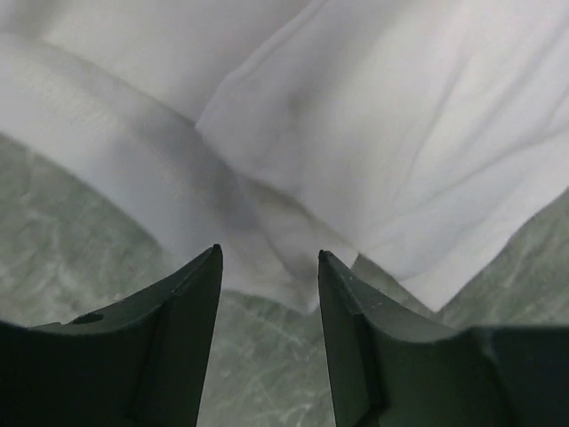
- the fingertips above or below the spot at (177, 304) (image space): Above.
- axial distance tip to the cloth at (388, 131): 0.049 m.
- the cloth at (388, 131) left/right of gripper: Right.
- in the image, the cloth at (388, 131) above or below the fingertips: Above.
